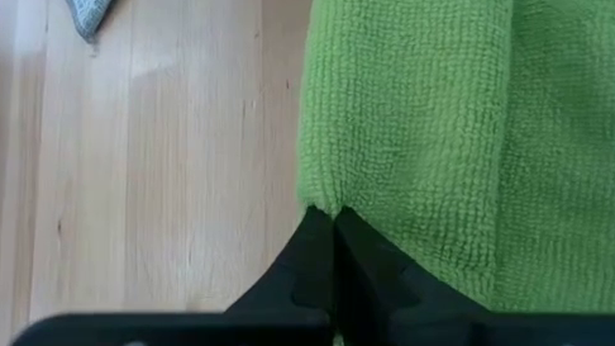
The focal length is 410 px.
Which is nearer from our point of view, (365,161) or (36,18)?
(365,161)

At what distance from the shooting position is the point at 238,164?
18.4 centimetres

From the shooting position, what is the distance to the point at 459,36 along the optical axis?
113 millimetres

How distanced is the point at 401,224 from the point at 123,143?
0.576 feet

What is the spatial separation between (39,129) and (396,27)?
0.264 metres

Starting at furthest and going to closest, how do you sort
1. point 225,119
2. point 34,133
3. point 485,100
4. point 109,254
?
point 34,133
point 109,254
point 225,119
point 485,100

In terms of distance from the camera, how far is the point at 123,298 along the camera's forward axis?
0.711 ft

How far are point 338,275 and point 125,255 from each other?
16.7 cm

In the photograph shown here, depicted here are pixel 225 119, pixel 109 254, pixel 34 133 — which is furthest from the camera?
pixel 34 133

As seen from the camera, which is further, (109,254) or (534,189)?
(109,254)

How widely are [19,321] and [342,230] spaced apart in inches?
11.00

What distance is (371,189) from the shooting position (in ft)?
0.369

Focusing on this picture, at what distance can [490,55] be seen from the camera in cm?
11.2

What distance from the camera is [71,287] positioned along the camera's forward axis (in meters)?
0.242

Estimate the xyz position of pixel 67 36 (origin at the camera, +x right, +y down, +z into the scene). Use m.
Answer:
(-0.161, -0.092, 0.270)

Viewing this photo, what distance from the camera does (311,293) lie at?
6.5 centimetres

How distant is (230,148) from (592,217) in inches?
5.36

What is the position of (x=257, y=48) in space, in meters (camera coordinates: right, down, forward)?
(-0.023, -0.056, 0.185)

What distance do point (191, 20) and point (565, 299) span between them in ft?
0.643

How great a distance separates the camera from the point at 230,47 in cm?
19.3

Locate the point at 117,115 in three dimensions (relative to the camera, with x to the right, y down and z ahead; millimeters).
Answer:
(-109, -33, 234)

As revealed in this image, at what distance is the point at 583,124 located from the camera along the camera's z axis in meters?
0.116
